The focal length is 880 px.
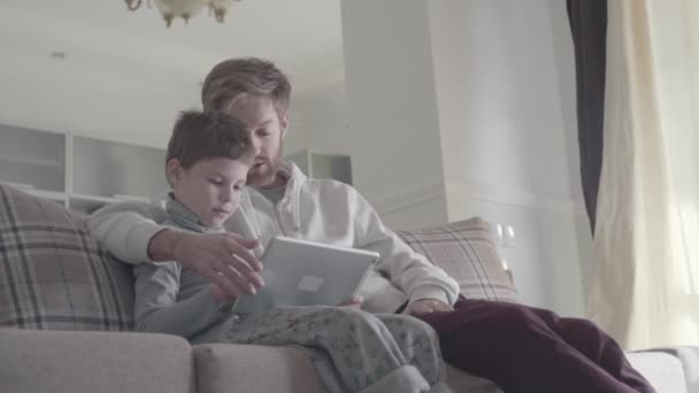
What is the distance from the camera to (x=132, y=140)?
5559 mm

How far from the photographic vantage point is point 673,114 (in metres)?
3.00

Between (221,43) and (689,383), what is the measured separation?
397 cm

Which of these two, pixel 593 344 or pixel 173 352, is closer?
pixel 173 352

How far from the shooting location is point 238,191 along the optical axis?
1.45 meters

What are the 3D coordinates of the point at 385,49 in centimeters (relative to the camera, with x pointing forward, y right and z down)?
(344, 14, -57)

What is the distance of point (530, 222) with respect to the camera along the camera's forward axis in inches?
131

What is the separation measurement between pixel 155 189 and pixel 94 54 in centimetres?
97

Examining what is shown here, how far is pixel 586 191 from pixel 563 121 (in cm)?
41

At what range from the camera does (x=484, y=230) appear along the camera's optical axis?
6.82ft

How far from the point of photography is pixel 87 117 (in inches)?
211

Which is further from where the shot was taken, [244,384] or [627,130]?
[627,130]

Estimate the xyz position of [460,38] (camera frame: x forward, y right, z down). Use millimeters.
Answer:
(3367, 424, -604)

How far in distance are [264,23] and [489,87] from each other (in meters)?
1.95

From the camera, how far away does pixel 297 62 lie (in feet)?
18.1

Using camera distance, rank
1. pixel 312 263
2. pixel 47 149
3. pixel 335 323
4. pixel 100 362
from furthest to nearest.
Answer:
1. pixel 47 149
2. pixel 312 263
3. pixel 335 323
4. pixel 100 362

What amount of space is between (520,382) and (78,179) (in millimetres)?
4592

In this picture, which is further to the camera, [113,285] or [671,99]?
[671,99]

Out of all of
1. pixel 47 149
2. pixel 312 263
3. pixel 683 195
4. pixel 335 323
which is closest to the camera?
pixel 335 323

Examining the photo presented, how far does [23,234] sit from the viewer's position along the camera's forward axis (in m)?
1.30

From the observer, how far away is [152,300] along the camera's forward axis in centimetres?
128

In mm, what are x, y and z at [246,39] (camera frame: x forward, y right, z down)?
(5172, -604, -921)

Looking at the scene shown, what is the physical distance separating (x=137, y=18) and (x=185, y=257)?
381cm
